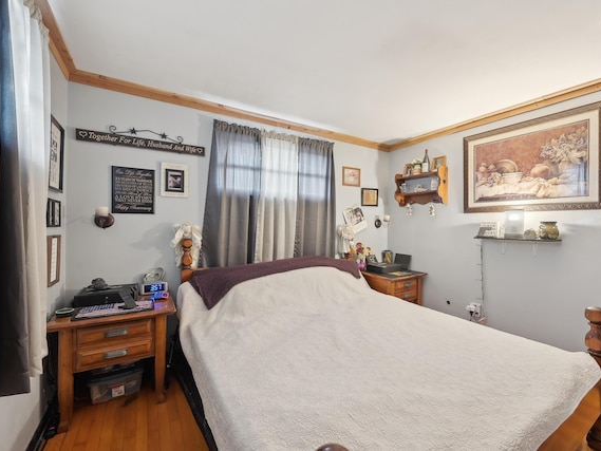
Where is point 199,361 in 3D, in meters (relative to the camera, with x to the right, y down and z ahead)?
(-0.54, 0.73, 1.49)

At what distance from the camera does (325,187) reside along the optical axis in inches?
123

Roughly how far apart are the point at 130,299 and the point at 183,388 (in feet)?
2.51

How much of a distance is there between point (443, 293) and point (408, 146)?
1851 mm

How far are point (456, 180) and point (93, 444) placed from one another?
11.8 feet

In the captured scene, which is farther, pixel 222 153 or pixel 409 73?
pixel 222 153

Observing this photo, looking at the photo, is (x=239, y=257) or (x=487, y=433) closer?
(x=487, y=433)

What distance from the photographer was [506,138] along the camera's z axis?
2.52 m

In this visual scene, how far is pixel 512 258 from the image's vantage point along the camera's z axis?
2.48 metres

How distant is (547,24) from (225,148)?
93.0 inches

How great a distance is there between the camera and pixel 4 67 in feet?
2.73

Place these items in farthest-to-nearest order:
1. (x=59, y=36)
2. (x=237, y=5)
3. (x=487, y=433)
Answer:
1. (x=59, y=36)
2. (x=237, y=5)
3. (x=487, y=433)

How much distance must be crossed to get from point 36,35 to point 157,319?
1577mm

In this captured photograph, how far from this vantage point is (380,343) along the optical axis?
5.26 feet

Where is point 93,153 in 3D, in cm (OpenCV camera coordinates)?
(-159, -55, 216)

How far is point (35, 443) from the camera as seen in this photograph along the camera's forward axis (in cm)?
151

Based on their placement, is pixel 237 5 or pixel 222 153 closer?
pixel 237 5

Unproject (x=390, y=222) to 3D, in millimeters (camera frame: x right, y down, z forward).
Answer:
(1239, -41, 3701)

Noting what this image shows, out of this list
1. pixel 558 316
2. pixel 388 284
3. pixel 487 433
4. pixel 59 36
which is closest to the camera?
pixel 487 433

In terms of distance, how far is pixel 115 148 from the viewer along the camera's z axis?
223cm

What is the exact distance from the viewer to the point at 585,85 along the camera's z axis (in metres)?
2.00

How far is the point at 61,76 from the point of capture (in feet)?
6.28

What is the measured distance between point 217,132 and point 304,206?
1.14 meters
